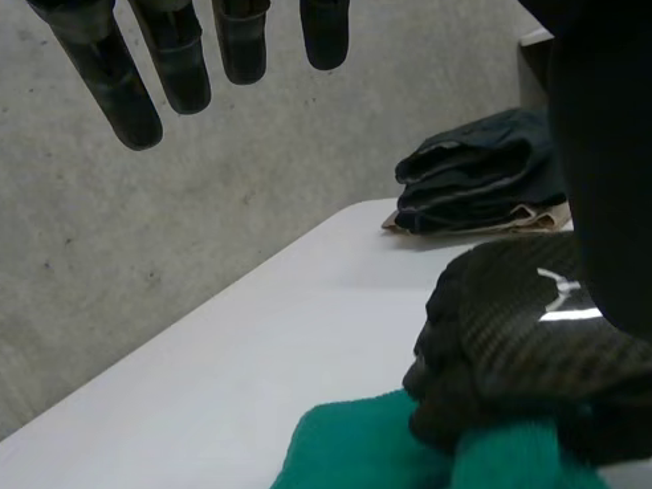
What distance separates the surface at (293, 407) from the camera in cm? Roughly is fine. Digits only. 44
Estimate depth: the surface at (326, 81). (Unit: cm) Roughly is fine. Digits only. 99
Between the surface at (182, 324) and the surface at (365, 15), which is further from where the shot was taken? surface at (365, 15)
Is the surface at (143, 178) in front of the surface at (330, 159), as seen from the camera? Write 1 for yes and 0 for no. 1
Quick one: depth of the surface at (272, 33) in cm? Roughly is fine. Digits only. 90
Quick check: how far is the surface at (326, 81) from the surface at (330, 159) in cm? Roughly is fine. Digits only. 15
